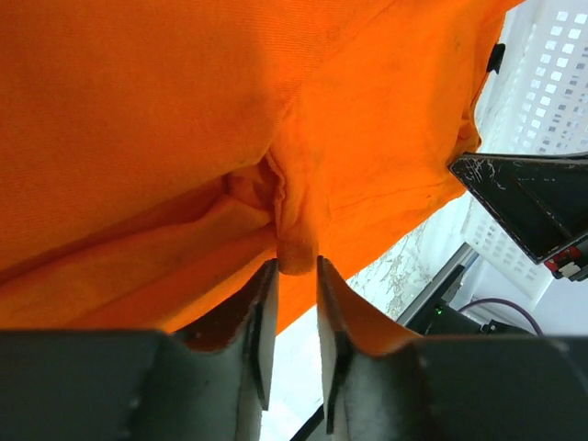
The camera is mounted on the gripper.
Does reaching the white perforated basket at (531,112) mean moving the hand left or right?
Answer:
right
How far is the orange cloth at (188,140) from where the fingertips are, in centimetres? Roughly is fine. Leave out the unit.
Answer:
7
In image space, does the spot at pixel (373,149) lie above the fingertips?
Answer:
yes
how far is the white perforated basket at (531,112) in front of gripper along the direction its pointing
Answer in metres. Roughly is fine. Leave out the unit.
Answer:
0.21
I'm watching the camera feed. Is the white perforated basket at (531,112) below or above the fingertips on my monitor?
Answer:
above
